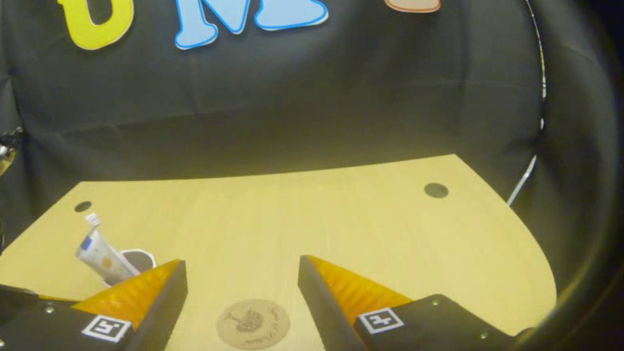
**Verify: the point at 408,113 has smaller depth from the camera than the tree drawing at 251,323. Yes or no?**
No

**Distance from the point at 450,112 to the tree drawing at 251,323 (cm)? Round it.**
61 centimetres

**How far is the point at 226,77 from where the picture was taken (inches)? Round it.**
20 inches

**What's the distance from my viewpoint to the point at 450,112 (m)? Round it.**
0.55 metres

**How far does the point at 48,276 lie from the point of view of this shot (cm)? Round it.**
25 centimetres

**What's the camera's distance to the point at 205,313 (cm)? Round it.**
27 centimetres

